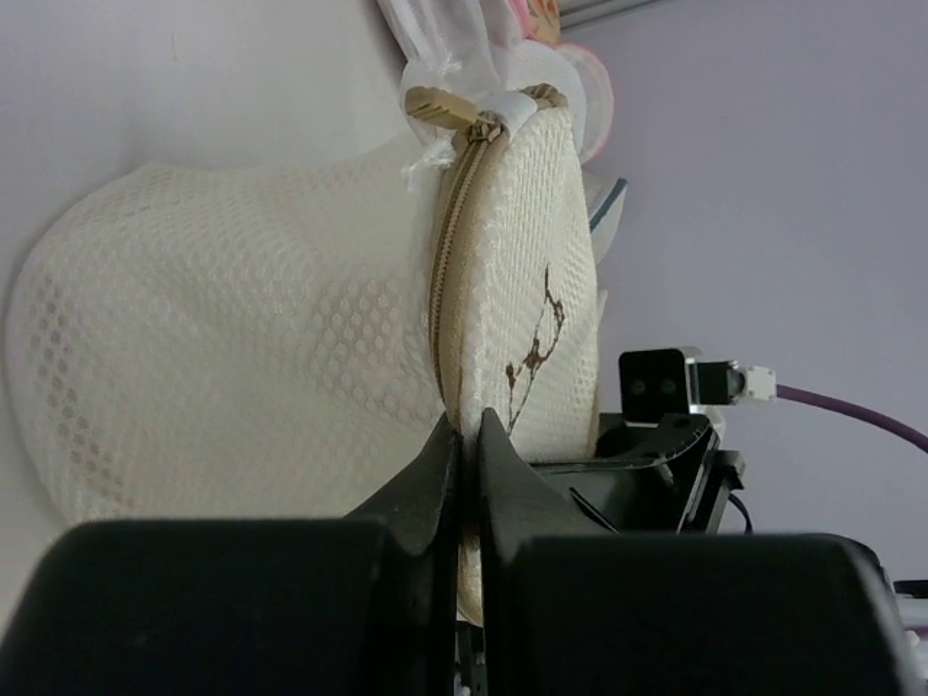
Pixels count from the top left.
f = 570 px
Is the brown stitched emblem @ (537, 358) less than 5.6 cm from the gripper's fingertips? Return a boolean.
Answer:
true
